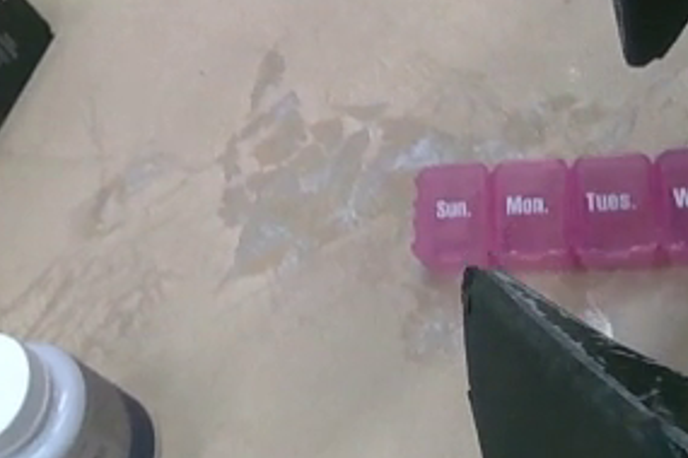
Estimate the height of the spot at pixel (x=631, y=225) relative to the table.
22 millimetres
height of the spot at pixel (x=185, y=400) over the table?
0 millimetres
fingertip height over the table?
211 millimetres
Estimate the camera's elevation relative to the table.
336 millimetres
